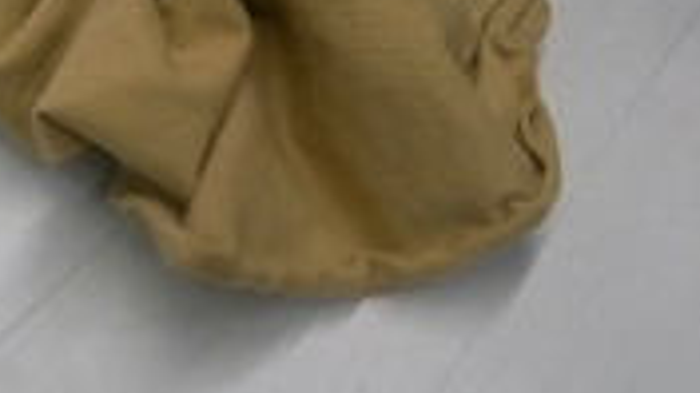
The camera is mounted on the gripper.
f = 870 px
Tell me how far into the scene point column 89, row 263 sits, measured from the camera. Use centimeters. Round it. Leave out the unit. 22
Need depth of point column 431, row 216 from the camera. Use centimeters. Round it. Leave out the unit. 23
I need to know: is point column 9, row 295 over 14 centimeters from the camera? yep
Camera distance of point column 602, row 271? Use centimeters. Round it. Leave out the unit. 26
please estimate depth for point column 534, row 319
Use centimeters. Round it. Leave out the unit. 25
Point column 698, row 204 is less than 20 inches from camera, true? yep
